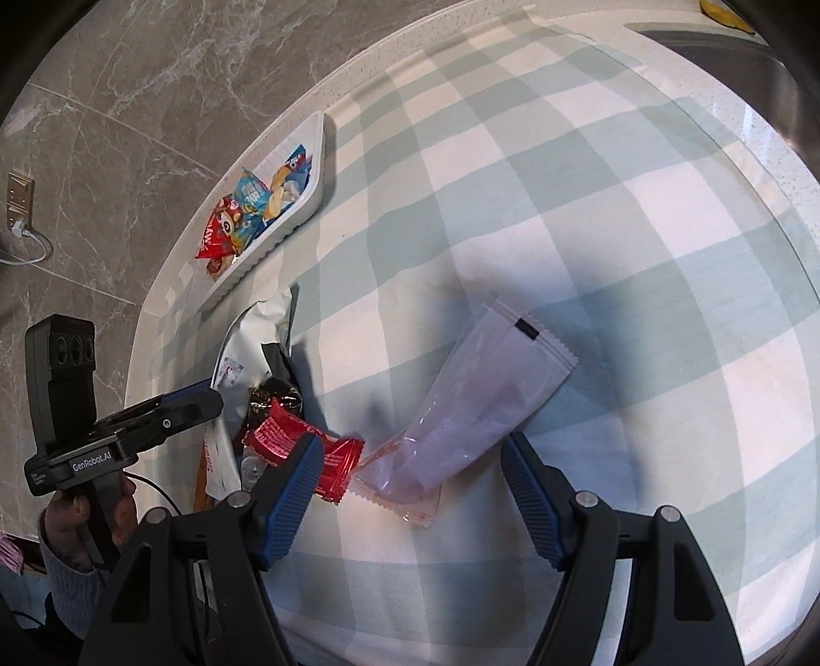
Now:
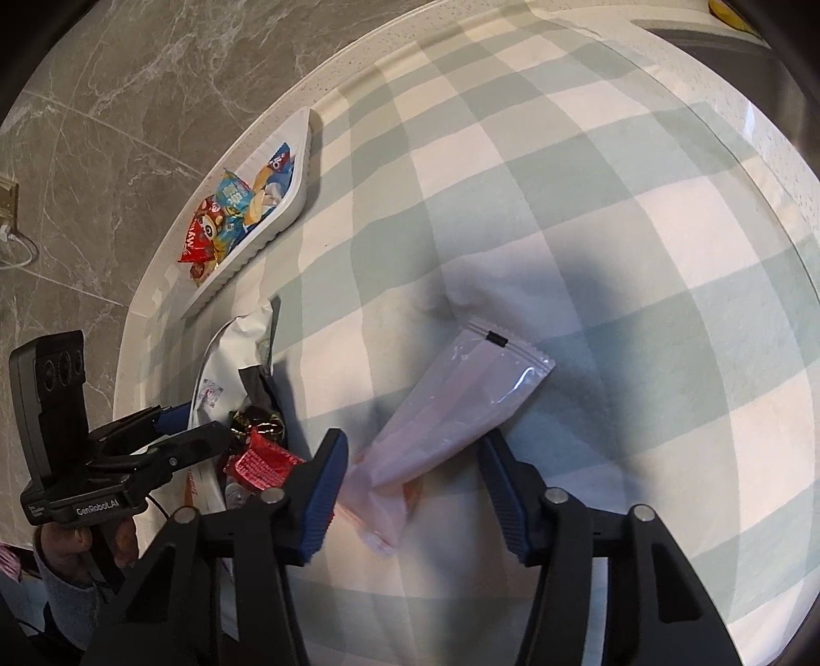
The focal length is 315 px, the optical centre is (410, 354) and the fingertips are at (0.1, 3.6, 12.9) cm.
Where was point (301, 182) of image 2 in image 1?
[318, 180]
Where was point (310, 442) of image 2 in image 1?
[326, 414]
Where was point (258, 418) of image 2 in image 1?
[277, 392]
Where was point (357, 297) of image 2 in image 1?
[373, 280]
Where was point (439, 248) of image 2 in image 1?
[448, 233]
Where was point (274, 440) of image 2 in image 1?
[292, 412]
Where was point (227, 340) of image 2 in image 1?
[247, 323]
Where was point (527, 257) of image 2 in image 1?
[527, 237]
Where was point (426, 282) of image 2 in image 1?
[437, 262]
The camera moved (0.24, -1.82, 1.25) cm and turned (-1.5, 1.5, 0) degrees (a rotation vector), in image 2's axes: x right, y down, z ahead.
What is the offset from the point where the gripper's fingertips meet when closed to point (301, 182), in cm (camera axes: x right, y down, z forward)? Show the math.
Match in image 1: (318, 180)
Lens distortion: too large to triangulate
Depth by eye ≈ 19.9 cm
Right of the camera ≈ -8.1 cm
Down from the camera ≈ -12.8 cm
Offset = (right, down, depth) - fingertips = (-8.1, -12.8, 19.9) - (0.1, 3.6, 12.9) = (-8.2, -16.4, 7.0) cm
Would closing now pinch that exact spot? no
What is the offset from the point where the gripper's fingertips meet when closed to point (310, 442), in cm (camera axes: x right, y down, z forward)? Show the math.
Match in image 1: (326, 414)
Lens distortion: too large to triangulate
Depth by eye ≈ 16.7 cm
Right of the camera ≈ -5.7 cm
Down from the camera ≈ 5.0 cm
Offset = (right, down, depth) - fingertips = (-5.7, 5.0, 16.7) - (0.1, 3.6, 12.9) = (-5.8, 1.4, 3.8) cm
Would closing now pinch that exact spot? no
